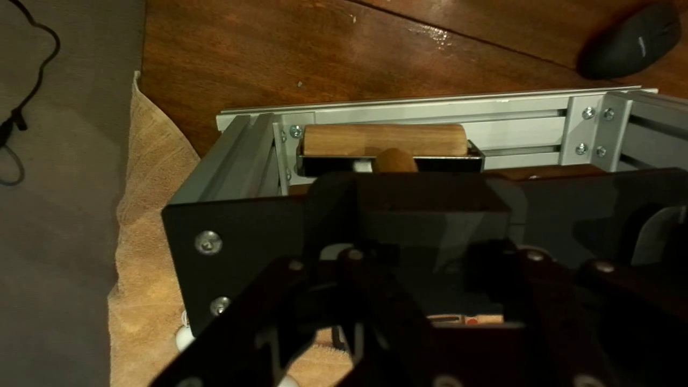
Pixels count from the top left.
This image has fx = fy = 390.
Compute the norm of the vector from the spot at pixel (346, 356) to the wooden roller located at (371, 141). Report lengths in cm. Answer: As the crow flies, the spot at pixel (346, 356) to the wooden roller located at (371, 141) is 41.7 cm.
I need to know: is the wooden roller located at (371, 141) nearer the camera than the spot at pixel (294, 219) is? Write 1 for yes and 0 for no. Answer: 0
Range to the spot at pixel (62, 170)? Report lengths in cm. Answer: From where the picture was taken, the spot at pixel (62, 170) is about 121.2 cm away.
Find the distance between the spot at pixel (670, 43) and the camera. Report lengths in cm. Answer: The spot at pixel (670, 43) sits 42.4 cm from the camera.
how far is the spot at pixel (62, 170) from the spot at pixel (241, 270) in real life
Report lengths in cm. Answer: distance from the spot at pixel (241, 270) to the spot at pixel (62, 170) is roughly 130.3 cm
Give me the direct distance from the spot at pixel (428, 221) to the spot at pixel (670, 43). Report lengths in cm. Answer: The spot at pixel (428, 221) and the spot at pixel (670, 43) are 46.2 cm apart.
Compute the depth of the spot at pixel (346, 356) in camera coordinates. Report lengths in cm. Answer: Looking through the camera, the spot at pixel (346, 356) is about 56.6 cm away.
